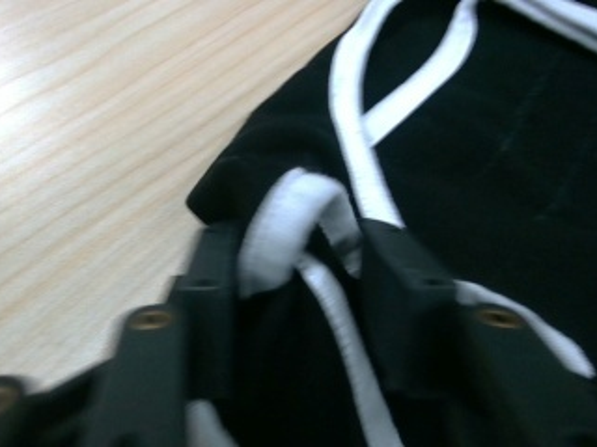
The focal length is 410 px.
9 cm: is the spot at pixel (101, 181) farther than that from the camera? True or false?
true
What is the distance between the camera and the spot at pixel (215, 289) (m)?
around 0.072 m
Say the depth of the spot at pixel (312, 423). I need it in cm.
around 8.6 cm
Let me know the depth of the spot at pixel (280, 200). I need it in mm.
around 95 mm
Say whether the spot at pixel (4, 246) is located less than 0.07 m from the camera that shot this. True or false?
false
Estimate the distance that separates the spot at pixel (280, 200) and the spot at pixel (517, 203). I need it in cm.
around 6.9 cm
